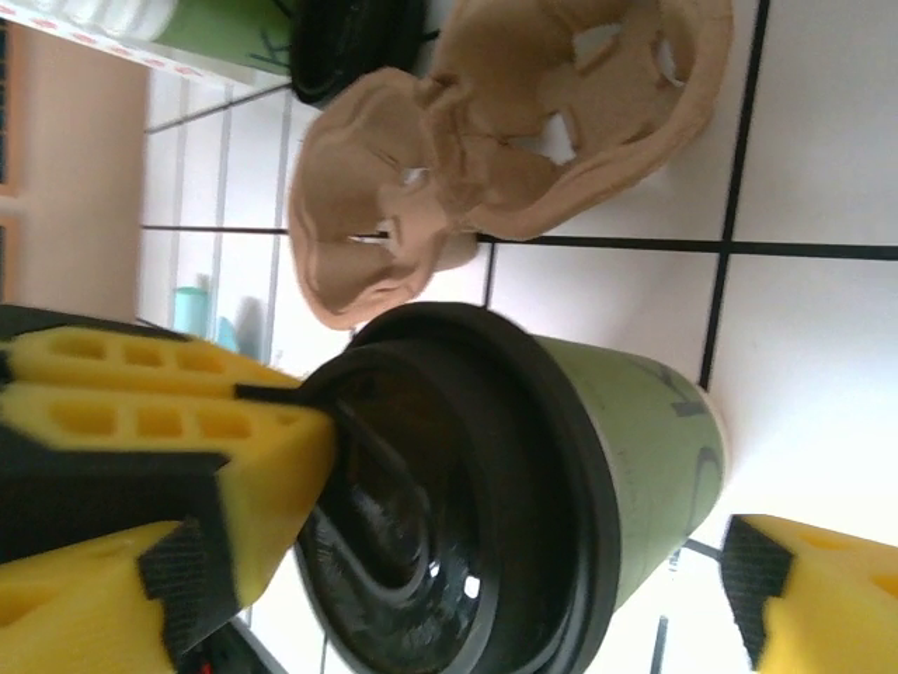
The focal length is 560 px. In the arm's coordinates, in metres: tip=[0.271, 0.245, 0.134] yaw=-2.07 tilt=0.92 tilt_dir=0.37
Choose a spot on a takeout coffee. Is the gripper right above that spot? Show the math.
Takeout coffee: pixel (632, 437)
Where the gripper would land: (472, 544)
Gap right in the picture ≈ 0.010 m
Gap up in the picture ≈ 0.016 m
Picture right, in the arm's axes = (cos(yaw), sin(yaw)) = (cos(-2.07), sin(-2.07)) = (-0.479, -0.878)
Picture up, in the arm's axes = (-sin(yaw), cos(yaw)) = (0.878, -0.479)
Move = gap right · picture right + gap up · picture up = 0.010 · (-0.479, -0.878) + 0.016 · (0.878, -0.479) = (0.009, -0.016) m
New position = tip + move = (0.271, 0.245) + (0.009, -0.016) = (0.280, 0.229) m
Distance to move = √(0.009² + (-0.016)²) = 0.018 m
Lined up (within 0.02 m)? 0.018 < 0.02, so yes
